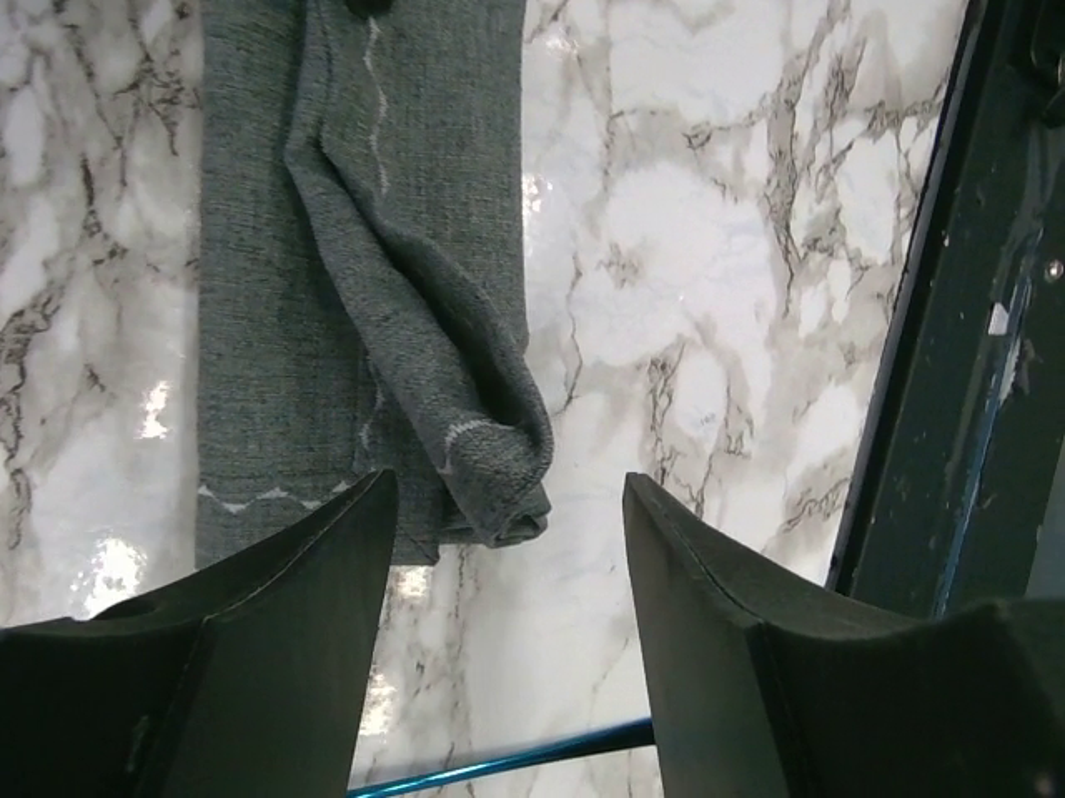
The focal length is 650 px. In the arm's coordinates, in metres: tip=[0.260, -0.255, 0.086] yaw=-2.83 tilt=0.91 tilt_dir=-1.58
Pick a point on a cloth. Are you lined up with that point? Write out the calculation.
Cloth: at (335, 250)
Going straight down, the gripper lands at: (509, 488)
Gap right in the image ≈ -0.034 m
Gap up in the image ≈ 0.060 m
Image right, in the arm's axes = (cos(yaw), sin(yaw)) = (cos(-2.83), sin(-2.83)) = (-0.952, -0.307)
Image up, in the arm's axes = (-sin(yaw), cos(yaw)) = (0.307, -0.952)
Move = gap right × image right + gap up × image up = -0.034 × (-0.952, -0.307) + 0.060 × (0.307, -0.952) = (0.051, -0.047) m
Target = tip + move = (0.260, -0.255) + (0.051, -0.047) = (0.311, -0.302) m
Distance to move = √(0.051² + (-0.047)²) = 0.069 m
Lined up (within 0.02 m)? 0.069 ≥ 0.02, so no
